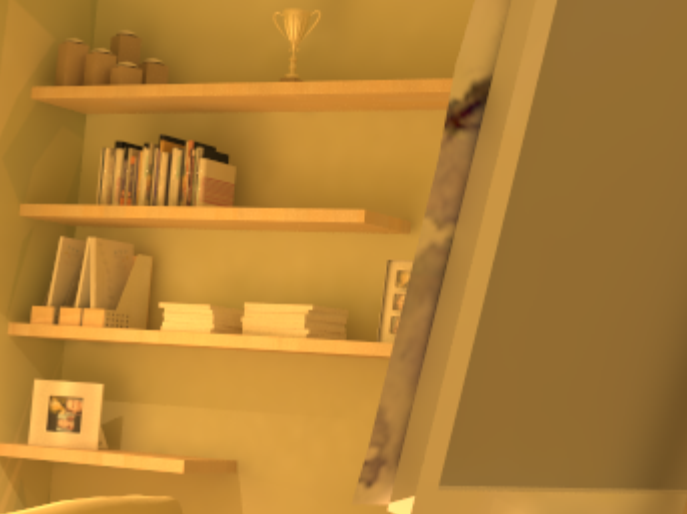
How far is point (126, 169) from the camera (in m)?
5.969
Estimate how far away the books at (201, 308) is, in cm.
576.1
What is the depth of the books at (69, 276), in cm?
601.5
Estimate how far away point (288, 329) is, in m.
5.598
